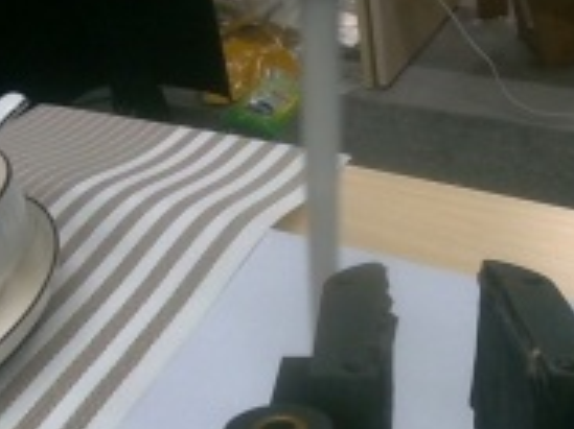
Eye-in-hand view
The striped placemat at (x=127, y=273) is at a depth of 0.398 m.
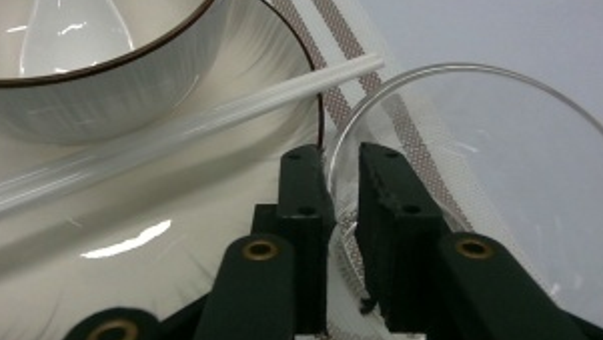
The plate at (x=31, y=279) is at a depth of 0.156 m.
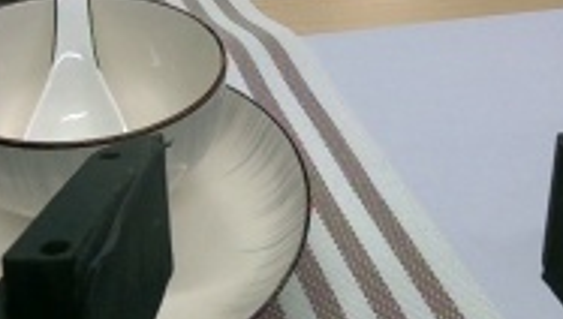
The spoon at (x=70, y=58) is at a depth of 0.281 m.
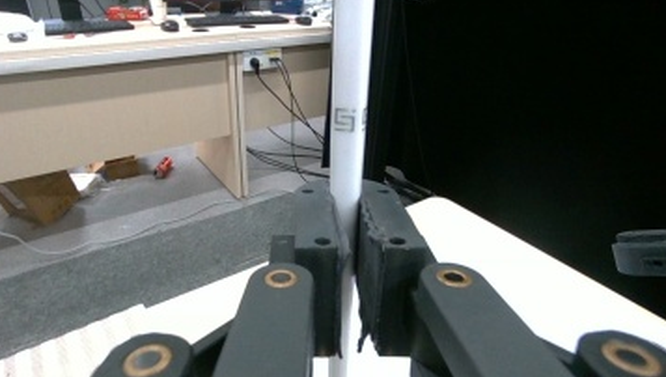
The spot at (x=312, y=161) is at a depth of 2.276 m.
